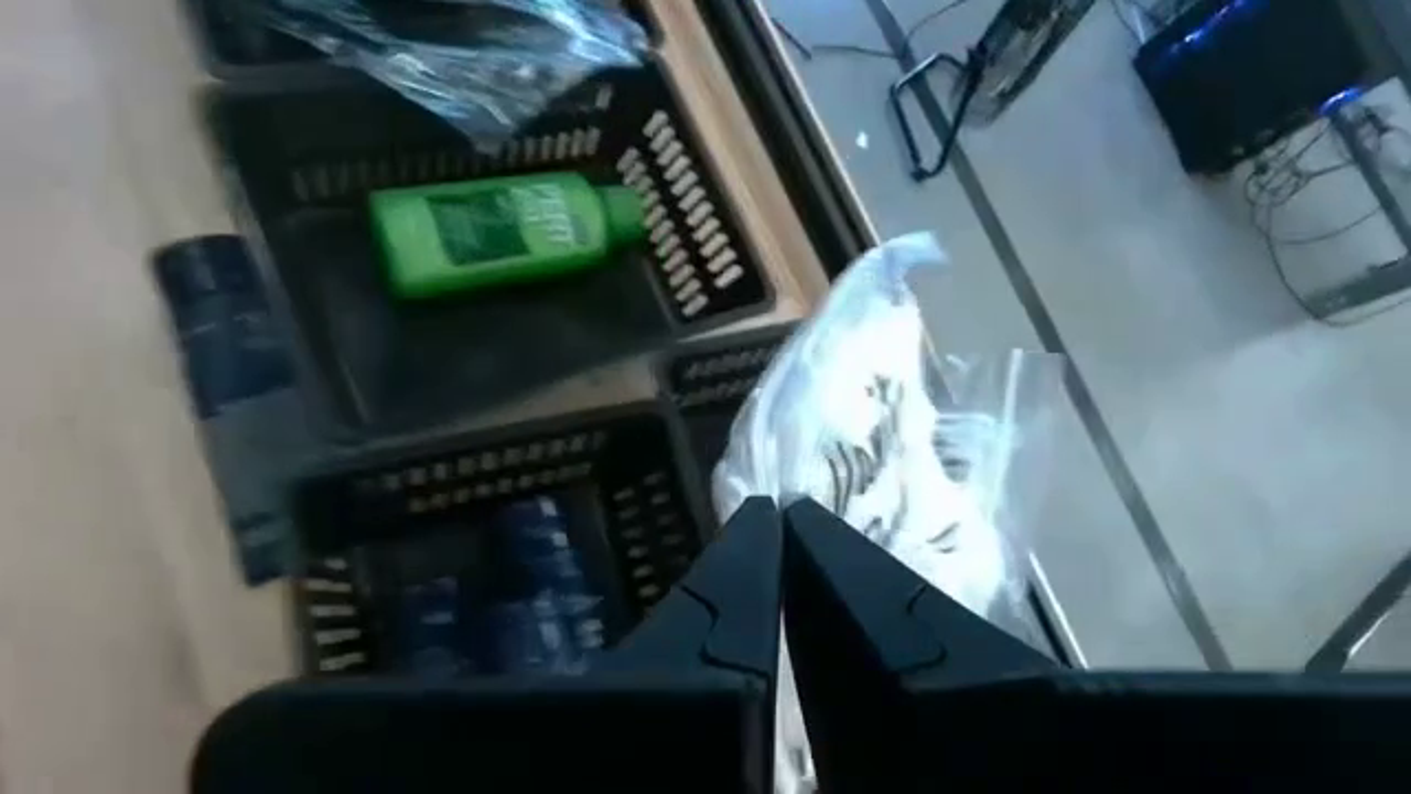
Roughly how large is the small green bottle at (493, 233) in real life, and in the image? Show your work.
True span ≈ 9.5 cm
Opposite edges: (381, 246), (642, 218)
Apparent span = √((642 - 381)² + (246 - 218)²) = 262 px
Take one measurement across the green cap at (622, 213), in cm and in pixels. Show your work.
True span ≈ 2.1 cm
Opposite edges: (618, 189), (629, 243)
Apparent span = √((629 - 618)² + (243 - 189)²) = 55 px
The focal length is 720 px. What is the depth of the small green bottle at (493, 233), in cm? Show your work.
Depth = focal length · true span / apparent span = 720 · 9.5 / 262 = 26.1 cm
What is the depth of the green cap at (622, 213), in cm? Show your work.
Depth = focal length · true span / apparent span = 720 · 2.1 / 55 = 27.5 cm
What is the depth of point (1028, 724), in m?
0.04
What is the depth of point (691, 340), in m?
0.24
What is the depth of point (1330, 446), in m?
2.05
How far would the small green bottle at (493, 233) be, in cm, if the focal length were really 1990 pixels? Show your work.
Depth = focal length · true span / apparent span = 1990 · 9.5 / 262 = 72.2 cm
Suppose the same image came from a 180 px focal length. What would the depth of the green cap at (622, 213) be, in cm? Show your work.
Depth = focal length · true span / apparent span = 180 · 2.1 / 55 = 6.9 cm
